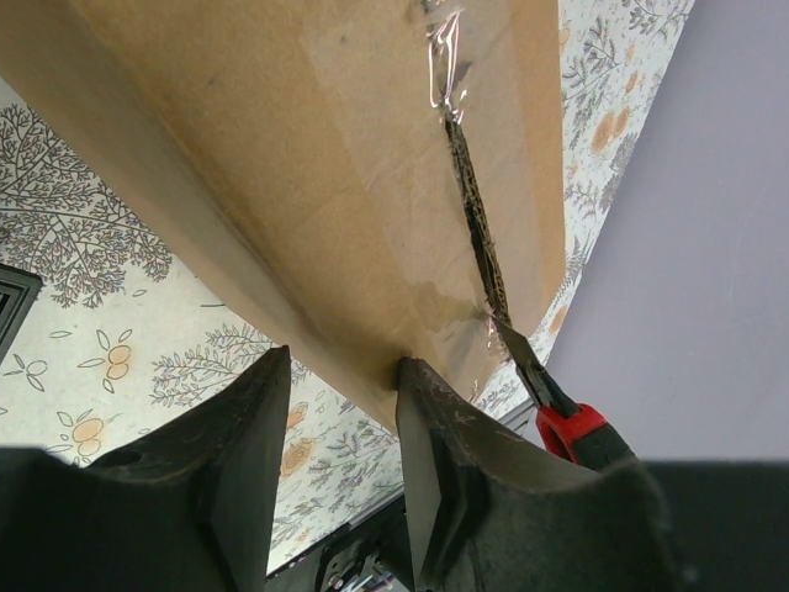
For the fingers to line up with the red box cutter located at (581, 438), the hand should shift 0.07 m to the right.
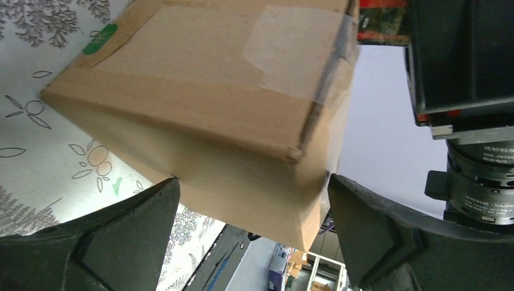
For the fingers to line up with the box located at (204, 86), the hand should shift 0.02 m to the left.
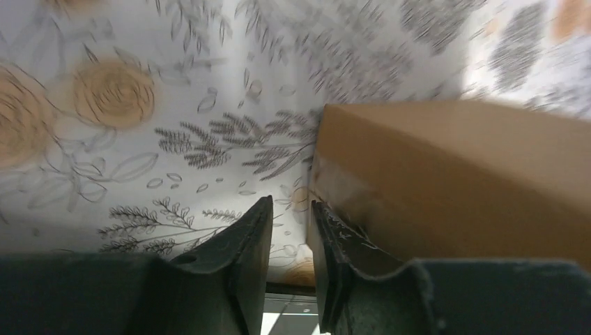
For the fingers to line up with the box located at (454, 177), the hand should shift 0.05 m to the right.
